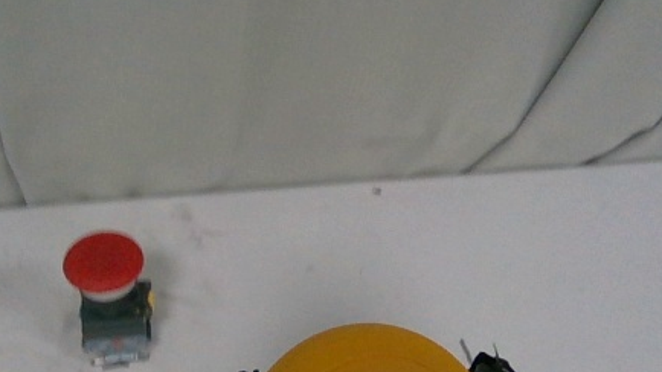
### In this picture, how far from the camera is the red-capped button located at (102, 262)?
Roughly 29.5 cm from the viewpoint.

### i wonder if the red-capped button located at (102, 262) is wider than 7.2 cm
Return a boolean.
False

